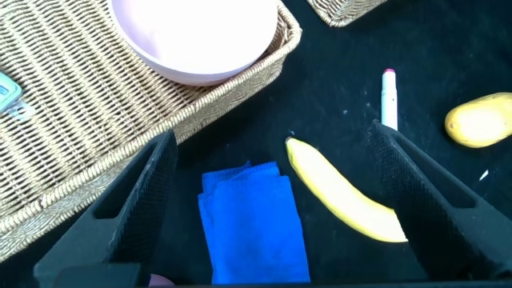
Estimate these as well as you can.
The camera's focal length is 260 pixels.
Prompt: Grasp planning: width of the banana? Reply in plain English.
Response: The true width of the banana is 3.6 cm.

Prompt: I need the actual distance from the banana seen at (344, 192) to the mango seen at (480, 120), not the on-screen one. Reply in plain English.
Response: The distance from the banana to the mango is 19.9 cm.

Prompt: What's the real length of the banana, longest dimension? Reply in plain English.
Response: Taking its longest dimension, the banana measures about 15.1 cm.

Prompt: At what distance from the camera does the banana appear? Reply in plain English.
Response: Along the camera's viewing axis, the banana is 26.7 cm out.

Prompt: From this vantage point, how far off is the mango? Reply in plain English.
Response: The mango is at a depth of 30.7 cm.

